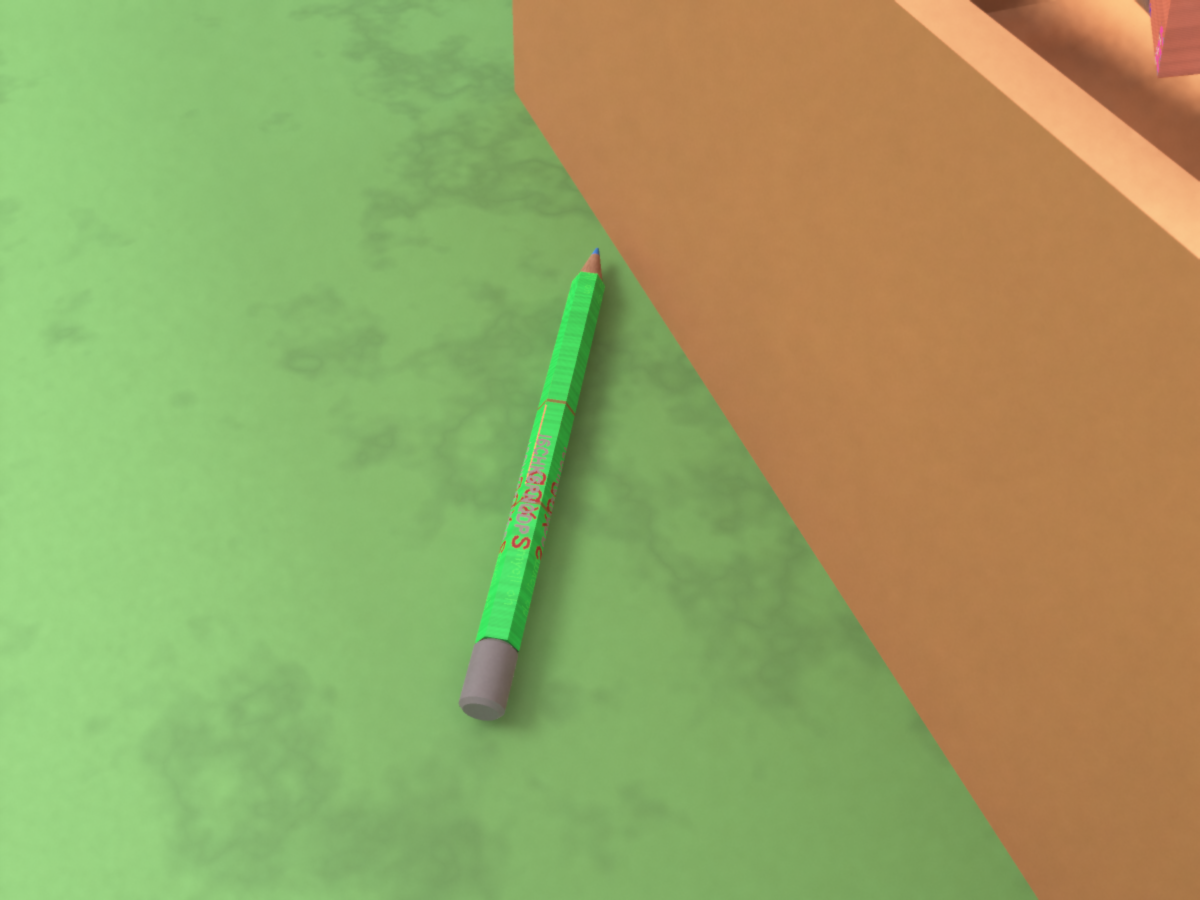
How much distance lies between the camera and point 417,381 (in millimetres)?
264

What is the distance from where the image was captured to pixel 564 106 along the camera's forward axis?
310 millimetres

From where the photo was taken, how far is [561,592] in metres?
0.225

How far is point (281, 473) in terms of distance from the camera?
0.796ft

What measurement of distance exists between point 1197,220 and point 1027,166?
0.024 m

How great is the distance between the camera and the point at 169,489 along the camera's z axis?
0.238 meters

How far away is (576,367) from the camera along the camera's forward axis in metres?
0.258

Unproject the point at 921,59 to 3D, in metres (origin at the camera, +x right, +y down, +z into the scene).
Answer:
(0.049, -0.060, 0.154)

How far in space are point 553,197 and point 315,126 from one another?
0.087 m

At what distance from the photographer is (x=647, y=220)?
27.3cm

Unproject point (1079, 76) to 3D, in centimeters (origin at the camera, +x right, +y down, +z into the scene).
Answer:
(17.6, -13.7, 37.0)

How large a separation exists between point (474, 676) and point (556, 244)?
14.7 cm

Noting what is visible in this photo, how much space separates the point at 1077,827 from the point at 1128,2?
0.367 m

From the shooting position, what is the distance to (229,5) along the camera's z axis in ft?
1.253

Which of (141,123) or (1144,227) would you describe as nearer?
(1144,227)

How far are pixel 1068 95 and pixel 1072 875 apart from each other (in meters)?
0.130

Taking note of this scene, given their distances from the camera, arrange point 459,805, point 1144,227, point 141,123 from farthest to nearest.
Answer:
point 141,123 > point 459,805 > point 1144,227

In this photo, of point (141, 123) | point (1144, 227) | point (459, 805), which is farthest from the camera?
point (141, 123)

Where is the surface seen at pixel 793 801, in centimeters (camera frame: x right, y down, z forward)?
(3.8, 6.9, 19.7)

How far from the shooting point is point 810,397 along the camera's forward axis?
8.49 inches

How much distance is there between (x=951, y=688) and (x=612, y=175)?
6.63 inches

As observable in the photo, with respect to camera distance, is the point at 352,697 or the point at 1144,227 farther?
the point at 352,697
